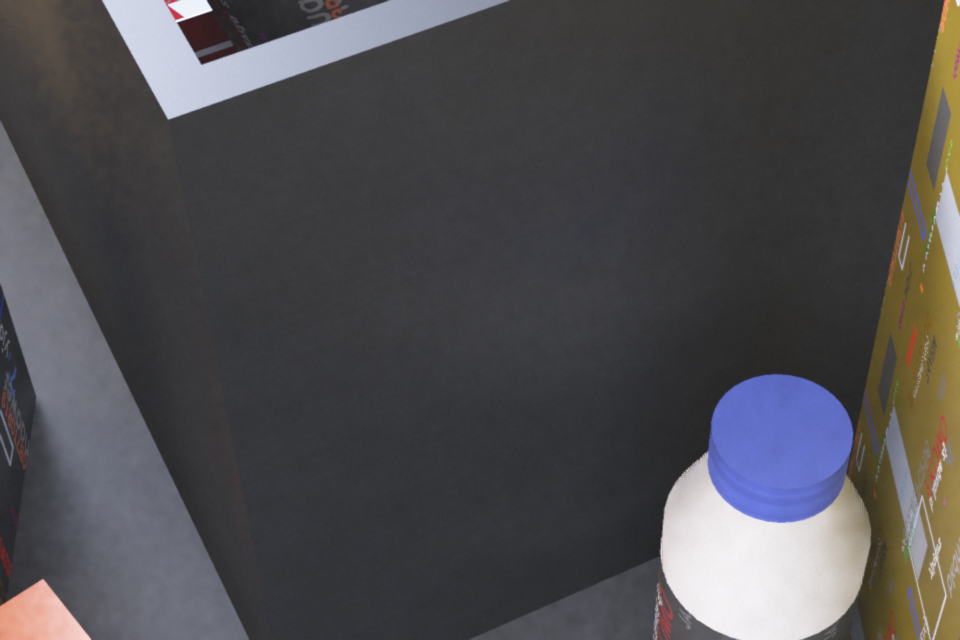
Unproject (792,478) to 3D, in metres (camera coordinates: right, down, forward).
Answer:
(0.065, 0.033, 0.428)

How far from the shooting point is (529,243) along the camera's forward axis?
0.432 metres

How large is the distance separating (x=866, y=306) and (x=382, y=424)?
13.5cm

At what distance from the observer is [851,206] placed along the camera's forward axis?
478mm

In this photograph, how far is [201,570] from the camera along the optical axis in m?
0.559

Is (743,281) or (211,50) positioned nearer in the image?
(743,281)

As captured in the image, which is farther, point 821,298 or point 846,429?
point 821,298

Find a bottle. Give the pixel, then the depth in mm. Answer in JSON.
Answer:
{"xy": [765, 522], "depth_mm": 439}

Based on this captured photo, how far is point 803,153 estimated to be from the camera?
1.489 feet

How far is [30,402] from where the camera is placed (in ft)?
1.933

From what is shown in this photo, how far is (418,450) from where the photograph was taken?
469 mm

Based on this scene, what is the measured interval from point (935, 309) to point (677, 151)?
0.209 feet

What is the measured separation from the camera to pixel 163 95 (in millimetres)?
363

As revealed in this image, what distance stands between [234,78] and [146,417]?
0.234 metres

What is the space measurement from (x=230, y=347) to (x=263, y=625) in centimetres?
11.5

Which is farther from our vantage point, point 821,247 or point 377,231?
point 821,247

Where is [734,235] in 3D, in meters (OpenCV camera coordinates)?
(0.058, -0.019, 0.465)

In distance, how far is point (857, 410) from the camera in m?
0.551
